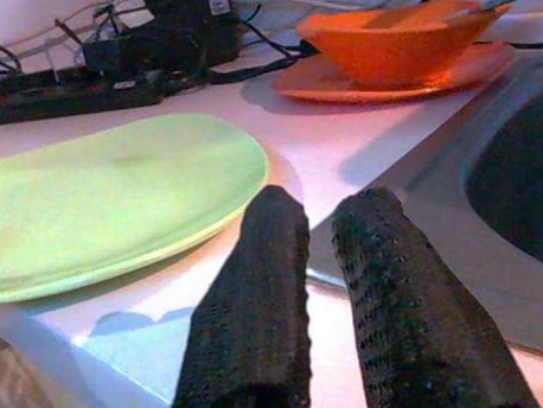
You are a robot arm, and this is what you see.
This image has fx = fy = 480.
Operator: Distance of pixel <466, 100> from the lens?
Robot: Pixel <466, 100> is at a depth of 0.372 m.
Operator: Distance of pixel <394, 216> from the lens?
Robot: Pixel <394, 216> is at a depth of 0.084 m.
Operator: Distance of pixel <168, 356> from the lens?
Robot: Pixel <168, 356> is at a depth of 0.163 m.
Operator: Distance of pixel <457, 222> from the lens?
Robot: Pixel <457, 222> is at a depth of 0.205 m.
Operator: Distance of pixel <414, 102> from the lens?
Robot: Pixel <414, 102> is at a depth of 0.384 m.
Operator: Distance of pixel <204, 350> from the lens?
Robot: Pixel <204, 350> is at a depth of 0.064 m.
